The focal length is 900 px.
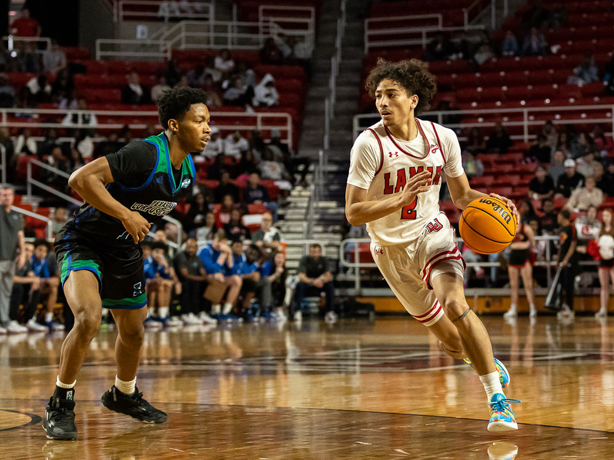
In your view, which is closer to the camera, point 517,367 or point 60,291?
point 517,367

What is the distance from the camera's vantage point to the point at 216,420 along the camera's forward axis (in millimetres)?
4930

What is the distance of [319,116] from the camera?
22.4 meters

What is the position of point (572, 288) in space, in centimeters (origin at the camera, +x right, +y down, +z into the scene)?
(444, 99, 1510)

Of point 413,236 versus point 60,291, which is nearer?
point 413,236

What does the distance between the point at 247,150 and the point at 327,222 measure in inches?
85.3

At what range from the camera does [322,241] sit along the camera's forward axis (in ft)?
56.7

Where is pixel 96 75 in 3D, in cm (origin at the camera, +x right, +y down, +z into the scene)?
(-490, -360, 2104)

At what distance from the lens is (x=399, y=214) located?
5054 mm

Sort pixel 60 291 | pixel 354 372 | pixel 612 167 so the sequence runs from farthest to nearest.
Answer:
pixel 612 167 → pixel 60 291 → pixel 354 372

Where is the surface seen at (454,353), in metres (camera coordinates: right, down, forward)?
(0.86, 0.72, 5.27)

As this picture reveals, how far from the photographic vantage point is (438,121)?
18871 millimetres

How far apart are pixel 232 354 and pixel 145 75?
1367 cm

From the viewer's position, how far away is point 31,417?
5.18 meters

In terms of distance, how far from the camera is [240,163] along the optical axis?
17.8 meters

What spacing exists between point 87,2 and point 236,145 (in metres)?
8.08

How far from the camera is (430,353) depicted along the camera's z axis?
8.79 metres

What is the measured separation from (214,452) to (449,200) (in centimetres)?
1394

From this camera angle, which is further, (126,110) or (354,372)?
(126,110)

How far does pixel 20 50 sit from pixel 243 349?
14062mm

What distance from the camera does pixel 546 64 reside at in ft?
67.7

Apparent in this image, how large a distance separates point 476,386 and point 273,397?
1407mm

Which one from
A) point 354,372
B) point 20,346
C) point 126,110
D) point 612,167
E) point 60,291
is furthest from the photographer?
point 126,110
